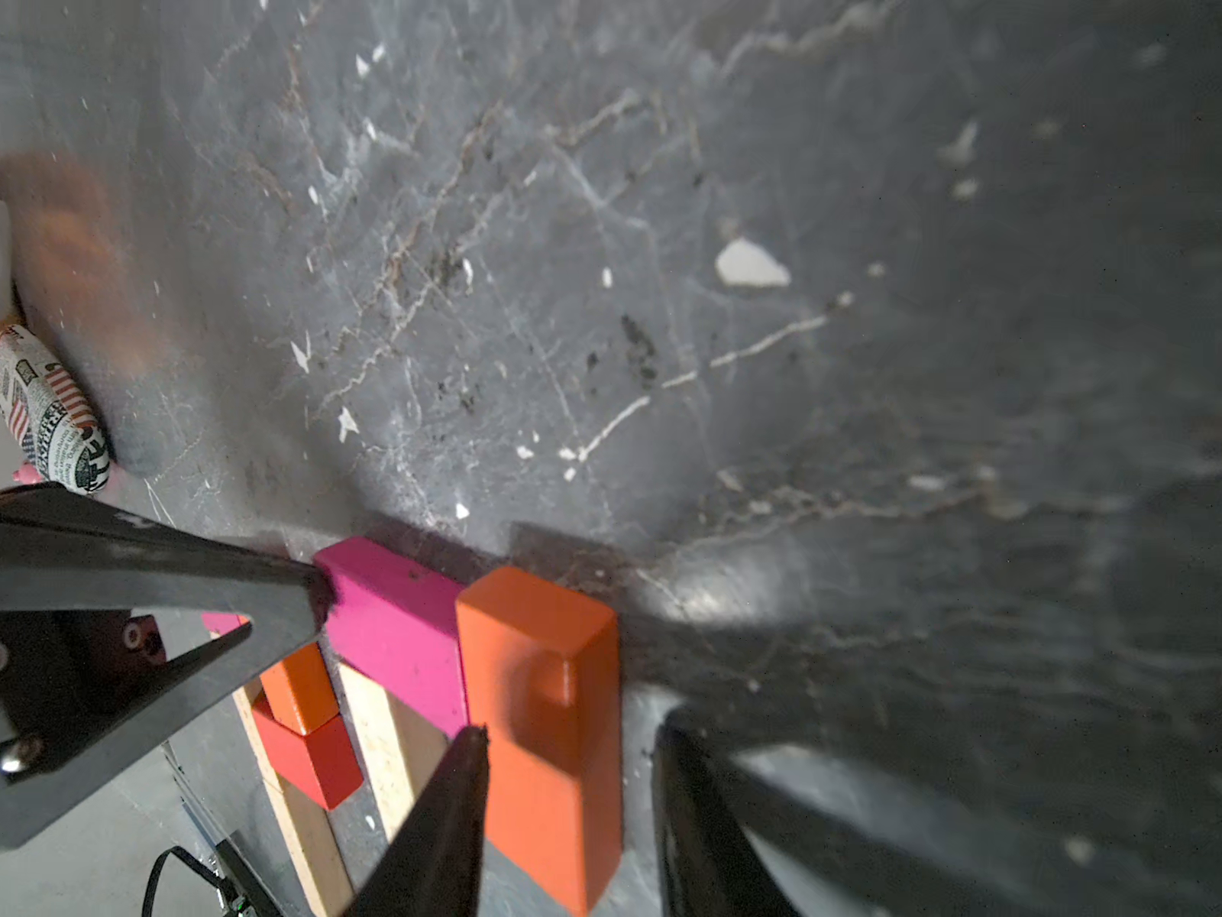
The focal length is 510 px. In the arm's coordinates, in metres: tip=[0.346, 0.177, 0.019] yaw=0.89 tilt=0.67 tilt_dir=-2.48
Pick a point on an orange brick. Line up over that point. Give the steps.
Orange brick: at (544, 674)
Going straight down, the gripper lands at: (580, 752)
Error right in the image ≈ -0.005 m
Error up in the image ≈ 0.016 m
Image right, in the arm's axes = (cos(yaw), sin(yaw)) = (cos(0.89), sin(0.89)) = (0.629, 0.777)
Image up, in the arm's axes = (-sin(yaw), cos(yaw)) = (-0.777, 0.629)
Move = error right × image right + error up × image up = -0.005 × (0.629, 0.777) + 0.016 × (-0.777, 0.629) = (-0.016, 0.006) m
Goal = tip + move = (0.346, 0.177) + (-0.016, 0.006) = (0.330, 0.183) m
Distance to move = √((-0.016)² + 0.006²) = 0.017 m
Lined up to begin with (within 0.02 m)? 0.017 < 0.02, so yes
